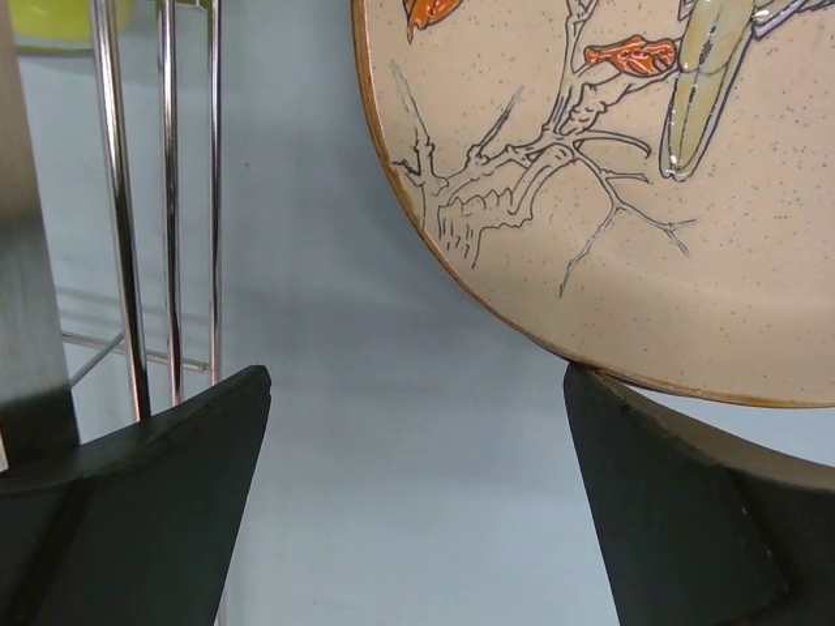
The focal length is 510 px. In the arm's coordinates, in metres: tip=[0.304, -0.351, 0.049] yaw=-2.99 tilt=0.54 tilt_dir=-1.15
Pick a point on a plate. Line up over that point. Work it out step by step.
Plate: at (609, 163)
Spot straight below the gripper: (431, 334)
Gap right in the image ≈ 0.049 m
Gap up in the image ≈ 0.059 m
Image right, in the arm's axes = (cos(yaw), sin(yaw)) = (cos(-2.99), sin(-2.99)) = (-0.989, -0.151)
Image up, in the arm's axes = (-sin(yaw), cos(yaw)) = (0.151, -0.989)
Move = gap right · image right + gap up · image up = 0.049 · (-0.989, -0.151) + 0.059 · (0.151, -0.989) = (-0.040, -0.066) m
Goal = tip + move = (0.304, -0.351) + (-0.040, -0.066) = (0.264, -0.417) m
Length of the move = √((-0.040)² + (-0.066)²) = 0.077 m
Lined up before the move (within 0.02 m)? 0.077 ≥ 0.02, so no
